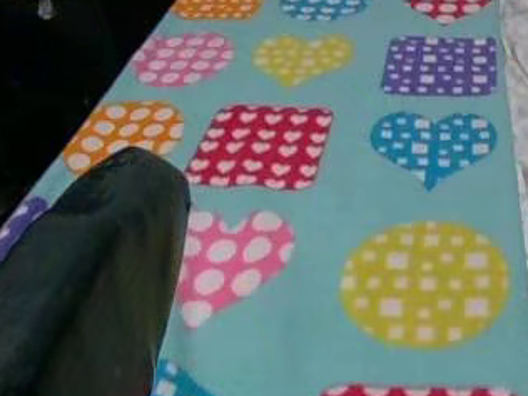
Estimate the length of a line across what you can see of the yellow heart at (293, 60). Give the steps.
Physical span ≈ 11.9 cm
Endpoints: (254, 60), (348, 60)
Span in the image = 348 - 254 = 94 px
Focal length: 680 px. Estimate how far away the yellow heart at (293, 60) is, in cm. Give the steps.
Depth = focal length * physical span / span in the image = 680 * 11.9 / 94 = 86.1 cm
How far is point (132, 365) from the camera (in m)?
0.08
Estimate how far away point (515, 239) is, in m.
0.58
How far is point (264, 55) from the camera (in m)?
0.87
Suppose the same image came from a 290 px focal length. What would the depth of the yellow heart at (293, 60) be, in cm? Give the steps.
Depth = focal length * physical span / span in the image = 290 * 11.9 / 94 = 36.7 cm
